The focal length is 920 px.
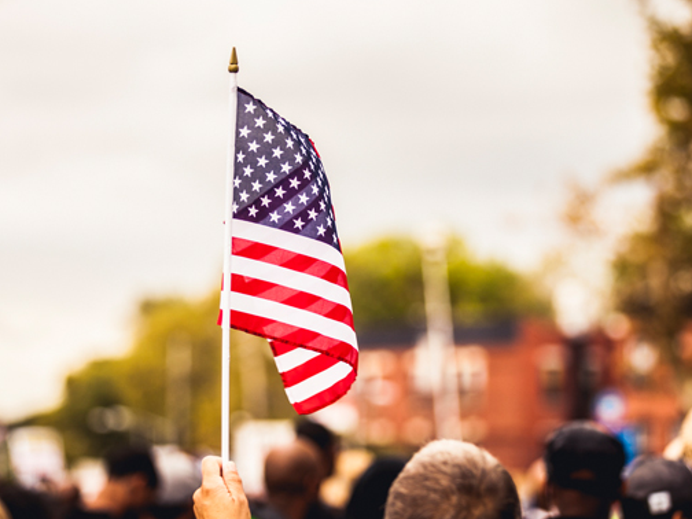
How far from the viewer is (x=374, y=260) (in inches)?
3099

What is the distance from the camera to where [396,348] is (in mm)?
58356

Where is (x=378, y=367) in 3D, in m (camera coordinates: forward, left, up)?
(58.54, -2.05, -6.86)

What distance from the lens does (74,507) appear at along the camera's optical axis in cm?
535

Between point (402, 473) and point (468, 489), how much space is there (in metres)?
0.22

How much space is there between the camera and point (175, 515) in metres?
5.05

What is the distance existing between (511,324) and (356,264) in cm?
2597

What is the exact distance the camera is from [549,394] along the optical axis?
53471mm

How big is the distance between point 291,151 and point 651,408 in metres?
51.1

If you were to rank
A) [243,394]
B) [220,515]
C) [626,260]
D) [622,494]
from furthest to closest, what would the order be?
[243,394] > [626,260] > [622,494] > [220,515]

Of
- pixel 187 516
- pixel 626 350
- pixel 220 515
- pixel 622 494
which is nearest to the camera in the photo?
pixel 220 515

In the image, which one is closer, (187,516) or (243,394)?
(187,516)

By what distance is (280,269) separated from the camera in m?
3.27

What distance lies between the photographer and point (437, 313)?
52824 mm

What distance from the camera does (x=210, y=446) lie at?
61.5 m

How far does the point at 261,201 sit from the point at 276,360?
57 centimetres

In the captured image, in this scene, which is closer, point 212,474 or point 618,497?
point 212,474

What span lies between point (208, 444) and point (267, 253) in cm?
6259

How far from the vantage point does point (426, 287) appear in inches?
3017

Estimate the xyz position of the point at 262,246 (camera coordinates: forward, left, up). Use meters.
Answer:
(3.24, 0.29, 0.05)

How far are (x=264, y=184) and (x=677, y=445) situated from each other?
10.4ft

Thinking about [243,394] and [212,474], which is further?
[243,394]

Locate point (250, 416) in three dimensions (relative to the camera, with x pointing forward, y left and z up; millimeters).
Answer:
(63928, 6658, -10963)
